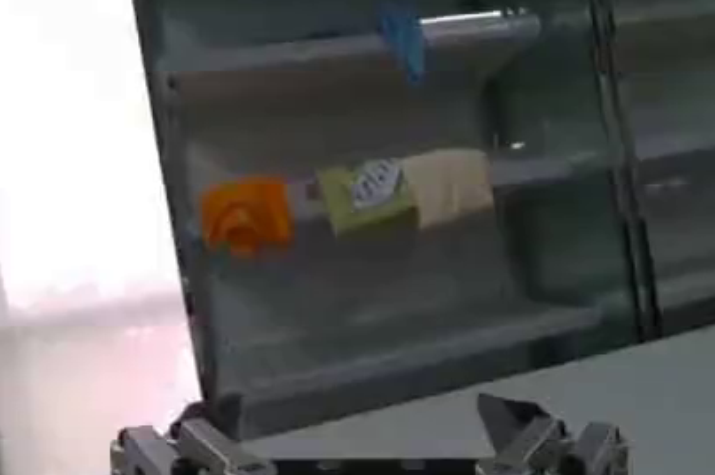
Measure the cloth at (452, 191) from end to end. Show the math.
Physical size ≈ 15.0 cm
Edges: (440, 151), (460, 216)
Size in pixels = √((460 − 440)² + (216 − 151)²) = 68 px
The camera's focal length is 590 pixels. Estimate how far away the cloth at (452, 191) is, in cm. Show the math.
Distance from the camera = focal length × physical size / size in pixels = 590 × 15.0 / 68 = 130.1 cm
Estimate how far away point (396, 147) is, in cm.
167.3
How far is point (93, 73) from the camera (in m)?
1.71
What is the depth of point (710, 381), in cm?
61.4
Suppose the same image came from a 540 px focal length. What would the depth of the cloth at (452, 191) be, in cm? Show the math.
Distance from the camera = focal length × physical size / size in pixels = 540 × 15.0 / 68 = 119.1 cm
